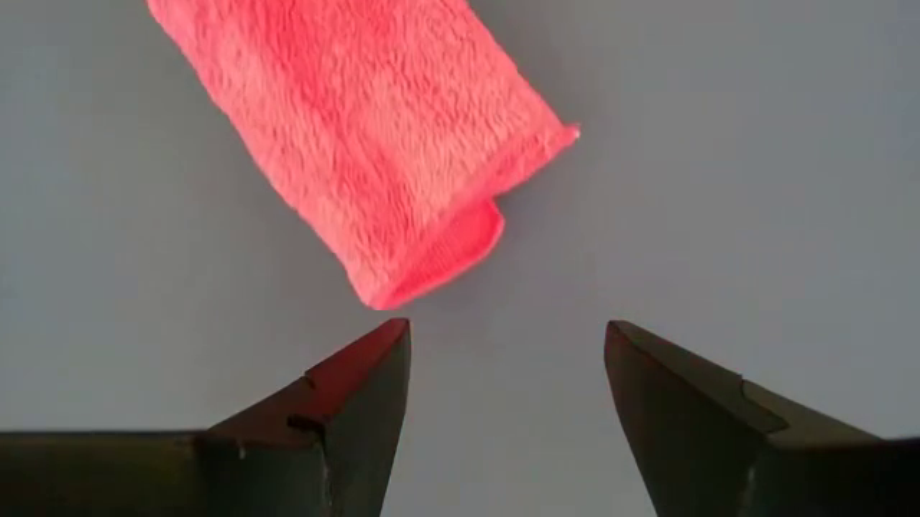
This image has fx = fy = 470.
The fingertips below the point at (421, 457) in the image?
No.
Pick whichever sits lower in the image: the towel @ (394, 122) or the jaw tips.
The jaw tips are lower in the image.
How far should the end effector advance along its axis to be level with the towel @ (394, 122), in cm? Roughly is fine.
I'd say 6 cm.
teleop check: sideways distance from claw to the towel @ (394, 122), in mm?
32 mm to the left or so.
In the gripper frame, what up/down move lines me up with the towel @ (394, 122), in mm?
You'd move 45 mm up.
